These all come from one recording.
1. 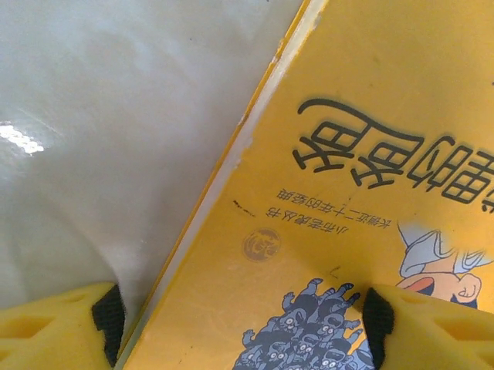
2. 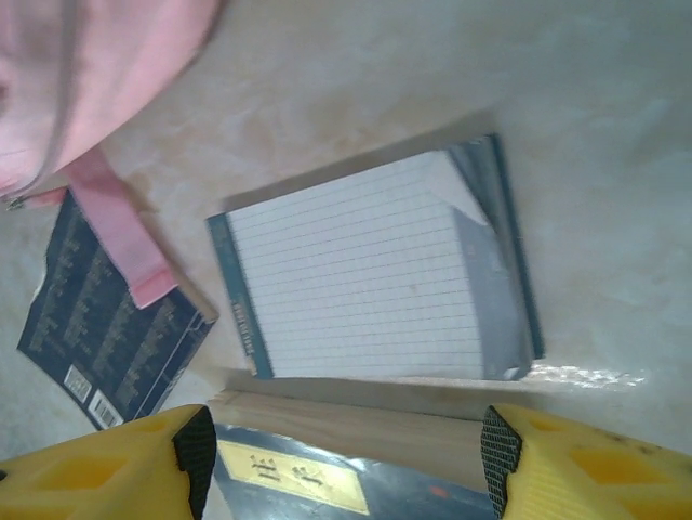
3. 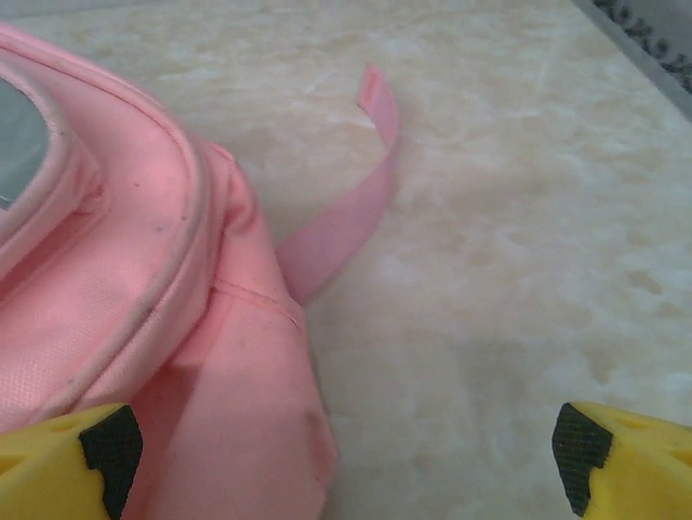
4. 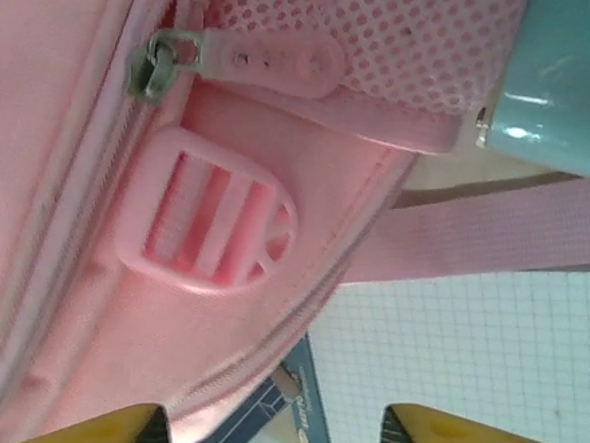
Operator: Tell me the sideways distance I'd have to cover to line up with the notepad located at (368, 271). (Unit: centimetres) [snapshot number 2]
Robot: right: 1.0 centimeters
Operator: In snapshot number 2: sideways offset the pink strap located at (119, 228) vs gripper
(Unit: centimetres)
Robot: left: 14.0 centimeters
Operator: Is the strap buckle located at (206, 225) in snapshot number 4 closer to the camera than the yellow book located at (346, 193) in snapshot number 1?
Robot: no
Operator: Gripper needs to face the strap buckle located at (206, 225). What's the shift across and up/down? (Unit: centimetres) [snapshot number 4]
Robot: left: 1.5 centimeters, then up: 2.2 centimeters
